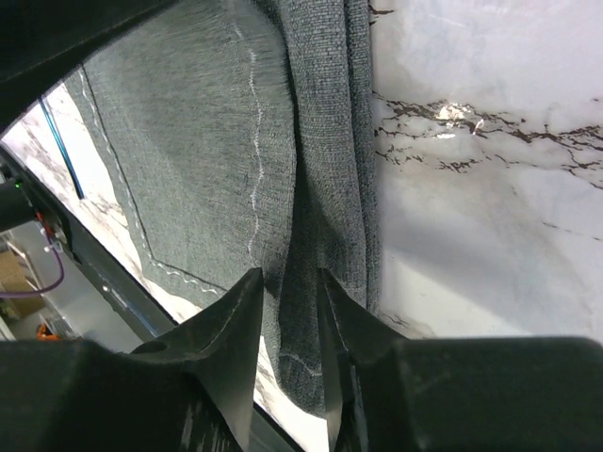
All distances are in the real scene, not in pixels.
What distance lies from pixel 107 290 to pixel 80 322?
37.6 cm

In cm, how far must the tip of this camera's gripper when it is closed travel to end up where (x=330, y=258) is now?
2.6

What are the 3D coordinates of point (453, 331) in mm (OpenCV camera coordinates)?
(64, 44, 156)

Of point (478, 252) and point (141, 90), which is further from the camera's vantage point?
point (141, 90)

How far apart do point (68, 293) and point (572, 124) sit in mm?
831

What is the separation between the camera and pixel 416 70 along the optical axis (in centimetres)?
11.8

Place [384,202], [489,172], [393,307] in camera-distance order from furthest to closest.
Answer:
1. [393,307]
2. [384,202]
3. [489,172]

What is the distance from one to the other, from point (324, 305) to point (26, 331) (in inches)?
108.18

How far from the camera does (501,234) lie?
12.4cm

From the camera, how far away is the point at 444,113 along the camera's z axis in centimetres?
11.9

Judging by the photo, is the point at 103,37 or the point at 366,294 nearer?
the point at 103,37

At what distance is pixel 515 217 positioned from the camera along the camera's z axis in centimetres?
11.9

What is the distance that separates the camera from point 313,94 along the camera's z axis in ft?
0.444

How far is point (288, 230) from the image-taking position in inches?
6.82

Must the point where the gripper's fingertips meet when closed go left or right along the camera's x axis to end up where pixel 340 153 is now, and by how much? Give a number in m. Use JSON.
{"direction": "right", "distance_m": 0.020}

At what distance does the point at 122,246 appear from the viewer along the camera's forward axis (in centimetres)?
38.8

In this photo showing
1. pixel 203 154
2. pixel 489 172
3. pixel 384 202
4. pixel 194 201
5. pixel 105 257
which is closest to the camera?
pixel 489 172

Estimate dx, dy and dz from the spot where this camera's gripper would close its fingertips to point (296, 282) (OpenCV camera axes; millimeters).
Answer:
(2, 8, 39)

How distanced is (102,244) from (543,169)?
460mm

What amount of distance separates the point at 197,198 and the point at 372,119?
0.461 ft

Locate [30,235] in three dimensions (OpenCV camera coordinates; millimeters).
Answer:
(-525, 15, 701)

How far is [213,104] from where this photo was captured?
0.620ft

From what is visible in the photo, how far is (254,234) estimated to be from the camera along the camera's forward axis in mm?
199

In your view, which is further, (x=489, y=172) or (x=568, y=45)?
(x=489, y=172)

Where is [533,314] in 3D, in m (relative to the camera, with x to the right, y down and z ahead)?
(0.081, 0.030, 0.130)

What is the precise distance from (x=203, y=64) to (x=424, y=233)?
0.435ft

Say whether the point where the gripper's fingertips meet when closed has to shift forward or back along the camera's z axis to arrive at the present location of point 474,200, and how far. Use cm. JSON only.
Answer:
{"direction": "back", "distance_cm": 2.4}
